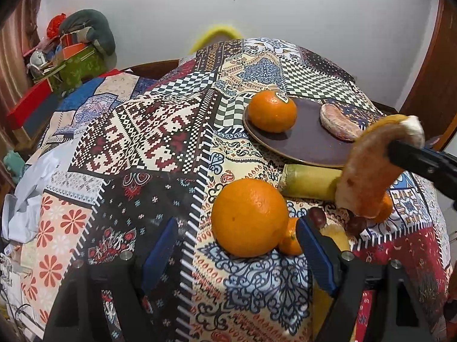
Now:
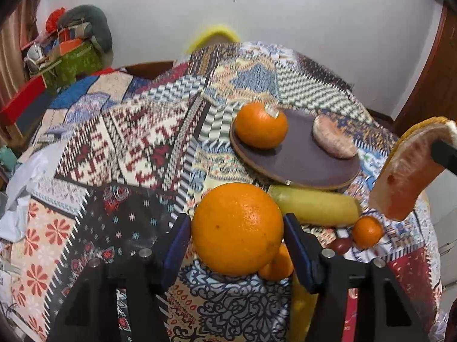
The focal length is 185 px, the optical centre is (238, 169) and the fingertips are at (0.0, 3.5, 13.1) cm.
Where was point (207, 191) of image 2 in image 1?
[225, 173]
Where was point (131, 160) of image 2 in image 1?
[150, 148]
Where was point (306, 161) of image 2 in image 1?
[315, 144]
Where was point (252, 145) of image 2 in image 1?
[265, 130]
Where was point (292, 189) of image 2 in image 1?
[305, 166]
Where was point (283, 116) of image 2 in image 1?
[292, 103]
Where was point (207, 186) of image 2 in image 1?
[225, 168]
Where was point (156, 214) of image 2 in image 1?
[179, 195]
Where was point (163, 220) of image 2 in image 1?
[186, 201]
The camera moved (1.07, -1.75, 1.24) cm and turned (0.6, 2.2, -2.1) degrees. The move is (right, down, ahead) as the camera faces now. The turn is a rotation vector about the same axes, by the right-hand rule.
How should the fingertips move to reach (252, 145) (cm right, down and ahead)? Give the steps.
In image 1: (265, 130)
Lens distortion: small
Corrected for the turn = (265, 130) rotated by (-0.6, -2.2, 2.1) degrees = (259, 133)
Parallax in y = 133 − 145 = -12 px
Pixels from centre = 133 − 169 = -36 px
Depth = (focal length × move down − pixels from centre × move ahead) ÷ parallax = (185 × (-1.75) − (-36) × 1.24) ÷ (-12) = (-323.75 − (-44.64)) ÷ (-12) = -279.11 ÷ (-12) = 23.3 cm
Right of the camera = (x − centre x) × depth ÷ focal length = (252 − 238) × 23.3 ÷ 185 = 1.8 cm
Down from the camera = (y − centre y) × depth ÷ focal length = (145 − 169) × 23.3 ÷ 185 = -3.0 cm
Offset = (right, down, depth) − fingertips = (1.8, -3.0, 23.3) − (0.0, 3.5, 13.1) = (1.8, -6.5, 10.2) cm
Between the fingers? no
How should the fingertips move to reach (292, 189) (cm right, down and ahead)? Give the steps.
In image 1: (305, 166)
Lens distortion: small
Corrected for the turn = (305, 166) rotated by (-0.6, -2.2, 2.1) degrees = (297, 170)
Parallax in y = 170 − 189 = -19 px
Pixels from centre = 170 − 169 = 1 px
Depth = (focal length × move down − pixels from centre × move ahead) ÷ parallax = (185 × (-1.75) − 1 × 1.24) ÷ (-19) = (-323.75 − 1.24) ÷ (-19) = -324.99 ÷ (-19) = 17.1 cm
Right of the camera ≈ 5.2 cm
Down from the camera ≈ 1.9 cm
Offset = (right, down, depth) − fingertips = (5.2, 1.9, 17.1) − (0.0, 3.5, 13.1) = (5.2, -1.6, 4.0) cm
Between the fingers? no
